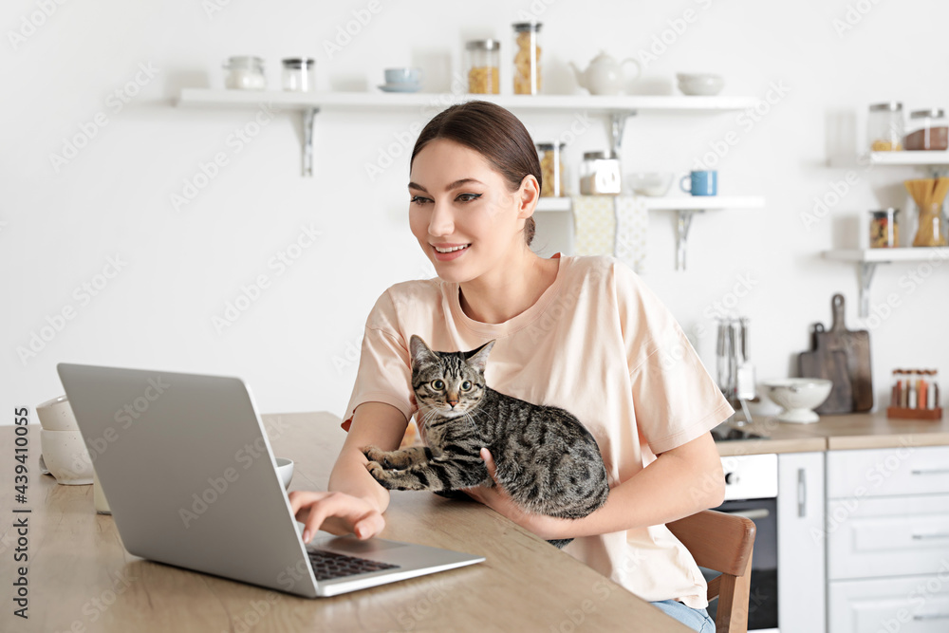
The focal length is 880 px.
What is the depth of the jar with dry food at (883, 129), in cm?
316.6
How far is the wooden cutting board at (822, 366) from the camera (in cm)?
327.3
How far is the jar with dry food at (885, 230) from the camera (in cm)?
319.3
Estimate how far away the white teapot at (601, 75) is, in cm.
294.9
